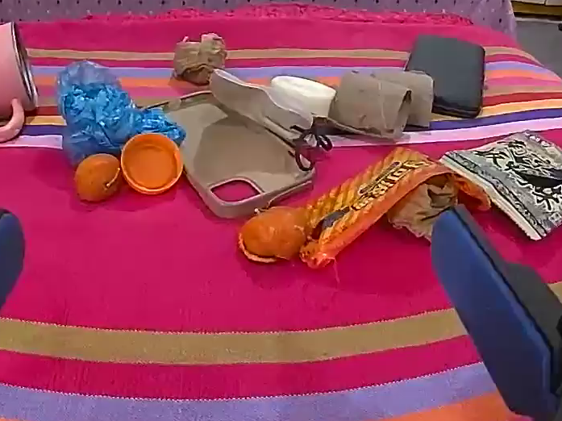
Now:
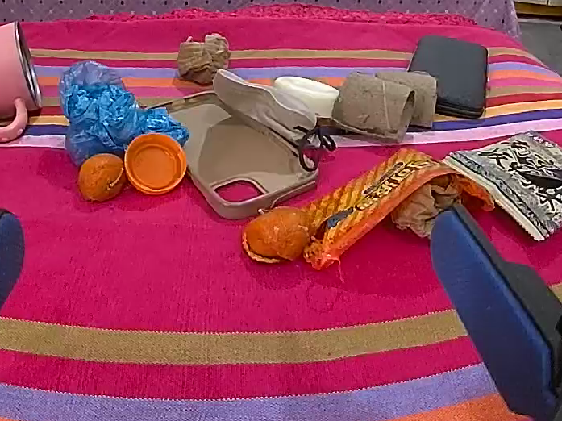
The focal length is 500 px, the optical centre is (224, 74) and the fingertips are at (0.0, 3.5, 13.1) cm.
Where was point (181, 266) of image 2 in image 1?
[177, 266]
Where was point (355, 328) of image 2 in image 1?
[351, 328]
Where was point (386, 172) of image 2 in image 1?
[382, 171]
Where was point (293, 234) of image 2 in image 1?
[289, 234]
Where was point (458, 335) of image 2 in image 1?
[455, 335]
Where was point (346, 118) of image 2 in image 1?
[342, 118]
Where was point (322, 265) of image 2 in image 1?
[318, 265]
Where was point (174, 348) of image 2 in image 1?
[170, 348]
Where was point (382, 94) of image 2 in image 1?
[378, 94]
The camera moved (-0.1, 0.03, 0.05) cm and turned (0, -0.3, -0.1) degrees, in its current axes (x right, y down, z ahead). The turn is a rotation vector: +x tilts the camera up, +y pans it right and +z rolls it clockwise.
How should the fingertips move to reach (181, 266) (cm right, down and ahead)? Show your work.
In image 1: (177, 266)
Lens distortion: small
With the camera's turn undone = (177, 266) rotated by (0, 0.3, 0.1) degrees = (179, 266)
Parallax in x = 179 - 181 = -2 px, too small to triangulate
Depth: about 25.0 cm
Right of the camera: about -2.3 cm
Down from the camera: about 10.2 cm
Offset = (right, down, depth) - fingertips = (-2.3, 10.2, 25.0) - (0.0, 3.5, 13.1) = (-2.3, 6.7, 11.9) cm
Is that point where the fingertips would close? no
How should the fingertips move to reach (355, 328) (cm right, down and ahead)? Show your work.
In image 1: (351, 328)
Lens distortion: too large to triangulate
Depth: about 20.8 cm
Right of the camera: about 6.2 cm
Down from the camera: about 12.0 cm
Offset = (right, down, depth) - fingertips = (6.2, 12.0, 20.8) - (0.0, 3.5, 13.1) = (6.2, 8.5, 7.7) cm
Is that point where the fingertips would close? no
